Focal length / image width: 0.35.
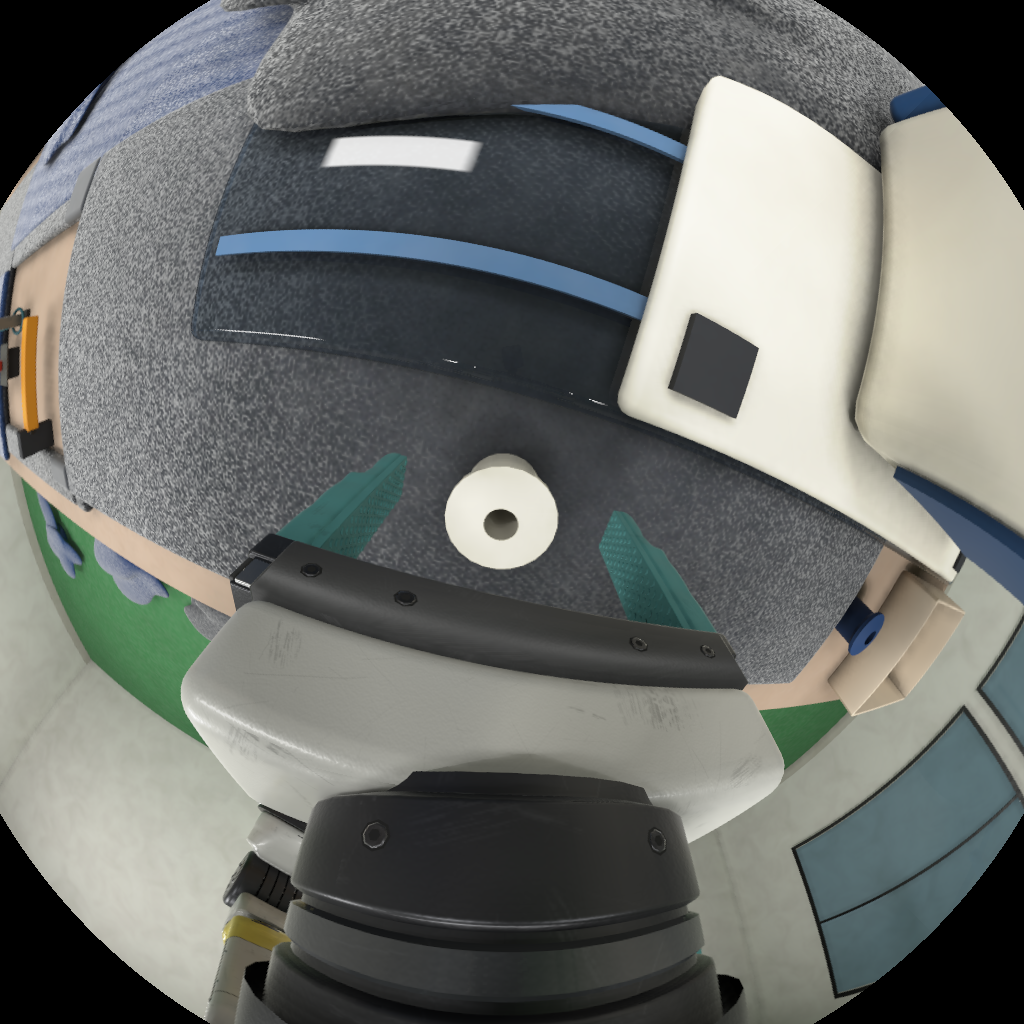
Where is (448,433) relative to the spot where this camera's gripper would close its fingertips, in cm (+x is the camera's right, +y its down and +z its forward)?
(-4.2, -5.0, 5.5)

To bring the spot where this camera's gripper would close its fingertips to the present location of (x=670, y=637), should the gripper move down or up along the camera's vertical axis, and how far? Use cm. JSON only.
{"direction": "down", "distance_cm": 3.4}

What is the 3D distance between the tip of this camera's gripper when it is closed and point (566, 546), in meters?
0.11

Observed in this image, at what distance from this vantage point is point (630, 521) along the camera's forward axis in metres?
0.17

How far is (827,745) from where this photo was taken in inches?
82.39

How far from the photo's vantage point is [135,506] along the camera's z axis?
0.26 metres

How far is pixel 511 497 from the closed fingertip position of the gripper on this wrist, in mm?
13

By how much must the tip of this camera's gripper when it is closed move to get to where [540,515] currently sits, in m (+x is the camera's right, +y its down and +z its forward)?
(0.019, 0.006, 0.018)

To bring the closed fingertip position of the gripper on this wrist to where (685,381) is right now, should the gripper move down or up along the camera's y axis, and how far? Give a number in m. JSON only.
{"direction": "up", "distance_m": 0.072}

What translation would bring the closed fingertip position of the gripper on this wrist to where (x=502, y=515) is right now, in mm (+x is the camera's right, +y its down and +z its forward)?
(-4, 7, 53)

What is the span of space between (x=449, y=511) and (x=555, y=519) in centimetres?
6.1

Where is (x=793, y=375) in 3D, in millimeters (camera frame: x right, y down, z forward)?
(196, -95, 183)

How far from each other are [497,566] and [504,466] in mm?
64

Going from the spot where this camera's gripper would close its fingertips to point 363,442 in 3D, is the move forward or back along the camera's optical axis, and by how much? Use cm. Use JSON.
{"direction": "forward", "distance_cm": 5.7}

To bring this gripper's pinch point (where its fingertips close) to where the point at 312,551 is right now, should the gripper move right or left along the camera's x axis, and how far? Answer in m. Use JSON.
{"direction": "left", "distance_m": 0.041}

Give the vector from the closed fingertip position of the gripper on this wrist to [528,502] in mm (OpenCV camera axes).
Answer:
(12, -1, 14)

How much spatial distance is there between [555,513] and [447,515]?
6.2cm

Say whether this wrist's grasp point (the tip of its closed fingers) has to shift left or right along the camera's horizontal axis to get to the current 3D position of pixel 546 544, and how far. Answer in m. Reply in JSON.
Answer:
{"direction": "right", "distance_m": 0.023}

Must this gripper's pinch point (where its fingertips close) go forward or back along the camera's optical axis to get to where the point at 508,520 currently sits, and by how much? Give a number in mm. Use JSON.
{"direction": "forward", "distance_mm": 44}

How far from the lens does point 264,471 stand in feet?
0.82
